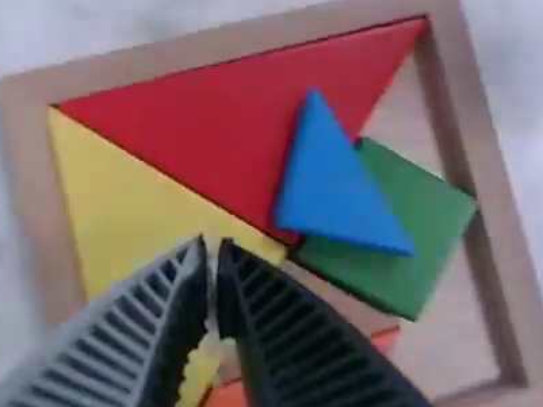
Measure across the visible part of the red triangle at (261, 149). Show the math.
Real span ~ 4.5 cm
Edges: (240, 58), (283, 241)
Span in pixels = sqrt((283 - 240)**2 + (241 - 58)**2) = 188 px
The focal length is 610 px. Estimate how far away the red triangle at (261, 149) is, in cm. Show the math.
Distance from the camera = focal length * real span / span in pixels = 610 * 4.5 / 188 = 14.6 cm
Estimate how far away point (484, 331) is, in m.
0.152
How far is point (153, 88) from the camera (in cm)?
14.4
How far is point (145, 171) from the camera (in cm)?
14.1
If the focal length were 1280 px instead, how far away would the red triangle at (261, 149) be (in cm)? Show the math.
Distance from the camera = focal length * real span / span in pixels = 1280 * 4.5 / 188 = 30.6 cm
